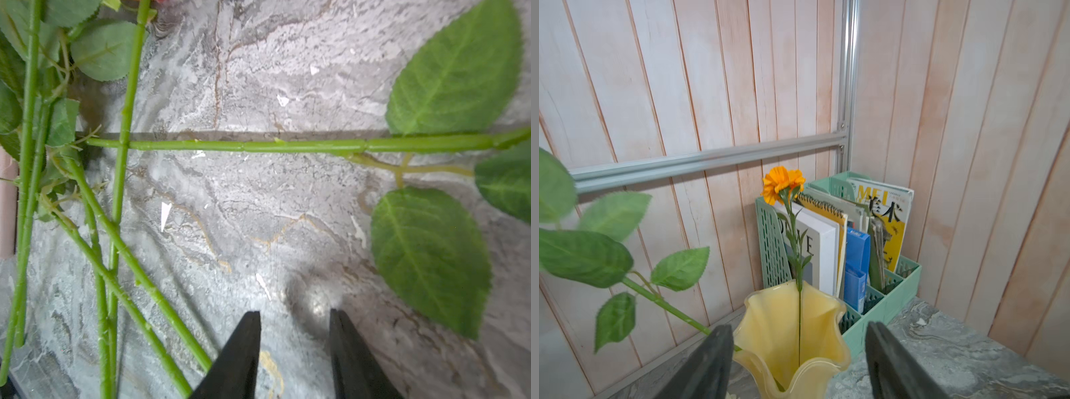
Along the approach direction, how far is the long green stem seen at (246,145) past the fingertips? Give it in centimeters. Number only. 4.4
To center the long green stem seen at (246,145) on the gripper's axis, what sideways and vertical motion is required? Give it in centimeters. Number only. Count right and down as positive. -2.6, -5.9
